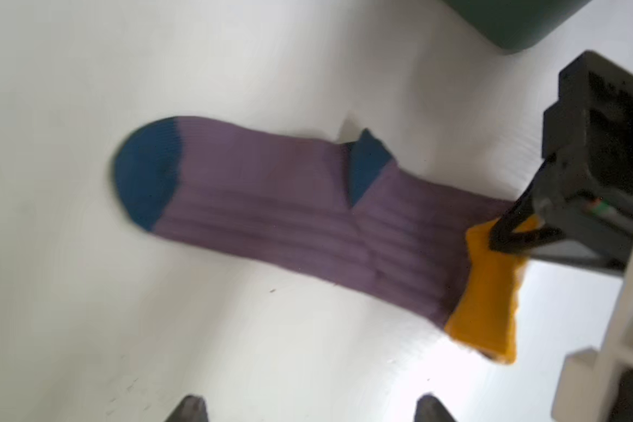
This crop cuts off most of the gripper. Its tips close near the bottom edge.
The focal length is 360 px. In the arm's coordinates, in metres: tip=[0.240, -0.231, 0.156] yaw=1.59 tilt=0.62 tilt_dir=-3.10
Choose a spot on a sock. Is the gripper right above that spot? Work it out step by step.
Sock: pixel (271, 206)
Where the gripper would land: (311, 327)
Offset right in the picture: about -0.028 m
Offset up in the picture: about 0.077 m
Picture right, in the arm's axes = (cos(yaw), sin(yaw)) = (cos(1.59), sin(1.59)) = (-0.019, 1.000)
Picture up, in the arm's axes = (-sin(yaw), cos(yaw)) = (-1.000, -0.019)
Move = offset right * picture right + offset up * picture up = -0.028 * (-0.019, 1.000) + 0.077 * (-1.000, -0.019) = (-0.076, -0.029) m
Target = tip + move = (0.240, -0.231) + (-0.076, -0.029) = (0.164, -0.260) m
Distance to move = sqrt((-0.076)^2 + (-0.029)^2) = 0.081 m
Lined up (within 0.02 m)? 0.081 >= 0.02, so no
